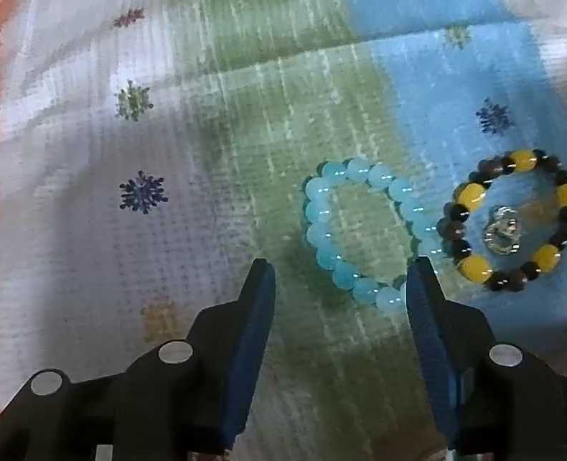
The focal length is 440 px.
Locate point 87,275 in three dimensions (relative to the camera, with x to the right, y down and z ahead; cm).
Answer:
(-8.8, 2.2, 18.4)

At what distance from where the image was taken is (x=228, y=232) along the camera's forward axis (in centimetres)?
19.6

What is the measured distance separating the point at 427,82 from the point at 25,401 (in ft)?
0.76

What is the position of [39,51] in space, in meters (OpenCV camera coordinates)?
(-0.154, -0.102, 0.226)

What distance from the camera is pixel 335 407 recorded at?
0.17 m

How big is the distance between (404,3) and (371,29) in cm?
3.5

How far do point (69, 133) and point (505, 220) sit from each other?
0.23 meters

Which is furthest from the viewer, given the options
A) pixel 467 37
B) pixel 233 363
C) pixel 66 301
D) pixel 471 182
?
pixel 467 37

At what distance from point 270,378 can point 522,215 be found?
146 mm

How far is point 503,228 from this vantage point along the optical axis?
0.20 metres

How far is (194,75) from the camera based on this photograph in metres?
0.22

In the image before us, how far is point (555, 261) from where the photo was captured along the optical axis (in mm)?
189

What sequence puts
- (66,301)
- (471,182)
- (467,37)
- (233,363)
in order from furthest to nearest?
(467,37) → (471,182) → (66,301) → (233,363)

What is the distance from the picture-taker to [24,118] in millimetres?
211

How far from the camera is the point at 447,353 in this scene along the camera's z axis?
0.08 meters

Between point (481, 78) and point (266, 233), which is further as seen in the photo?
point (481, 78)

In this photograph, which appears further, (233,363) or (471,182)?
(471,182)

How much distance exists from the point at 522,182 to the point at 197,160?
0.17m

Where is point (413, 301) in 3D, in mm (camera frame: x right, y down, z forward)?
(34, 20, 114)

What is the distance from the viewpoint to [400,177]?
0.21 metres

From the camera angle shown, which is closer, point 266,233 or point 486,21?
point 266,233

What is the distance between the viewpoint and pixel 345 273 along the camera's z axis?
19.2 cm

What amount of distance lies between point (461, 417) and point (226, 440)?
0.04m
